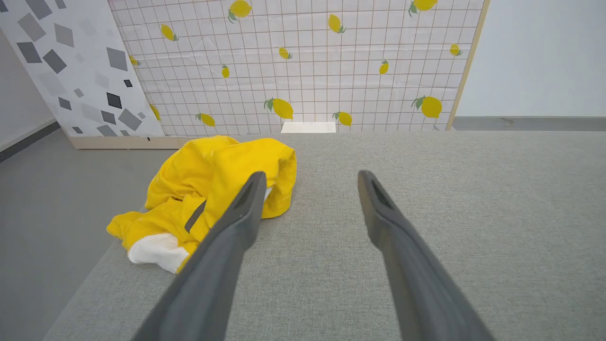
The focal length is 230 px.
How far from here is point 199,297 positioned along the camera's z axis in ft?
0.184

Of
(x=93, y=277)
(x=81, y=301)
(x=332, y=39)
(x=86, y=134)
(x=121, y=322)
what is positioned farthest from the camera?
(x=86, y=134)

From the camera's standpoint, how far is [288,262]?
0.770ft

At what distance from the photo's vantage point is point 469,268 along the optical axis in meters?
0.216

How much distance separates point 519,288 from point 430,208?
0.351ft

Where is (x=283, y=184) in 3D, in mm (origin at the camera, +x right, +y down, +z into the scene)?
(-22, 28, 279)

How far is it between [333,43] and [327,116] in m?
0.276

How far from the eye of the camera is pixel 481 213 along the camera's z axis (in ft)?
0.862

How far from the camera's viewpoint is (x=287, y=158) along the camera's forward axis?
26.4cm

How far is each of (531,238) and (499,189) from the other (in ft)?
0.254

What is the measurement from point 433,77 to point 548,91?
26.48 inches

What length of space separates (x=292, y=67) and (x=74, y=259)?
37.76 inches

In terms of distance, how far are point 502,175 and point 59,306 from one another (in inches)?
40.29

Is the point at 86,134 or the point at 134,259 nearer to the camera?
the point at 134,259

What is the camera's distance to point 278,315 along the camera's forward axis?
0.647ft

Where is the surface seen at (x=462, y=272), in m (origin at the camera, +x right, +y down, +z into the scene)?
(0.153, 0.106, 0.214)

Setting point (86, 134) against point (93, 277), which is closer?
point (93, 277)

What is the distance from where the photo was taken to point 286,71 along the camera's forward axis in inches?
34.03

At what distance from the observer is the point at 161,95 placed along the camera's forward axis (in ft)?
3.132

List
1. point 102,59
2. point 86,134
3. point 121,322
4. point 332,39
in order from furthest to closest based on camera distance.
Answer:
1. point 86,134
2. point 102,59
3. point 332,39
4. point 121,322

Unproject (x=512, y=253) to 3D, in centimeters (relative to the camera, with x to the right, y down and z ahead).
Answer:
(21.2, 9.3, 22.2)

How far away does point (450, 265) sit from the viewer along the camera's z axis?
219mm

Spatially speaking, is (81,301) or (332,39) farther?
(332,39)
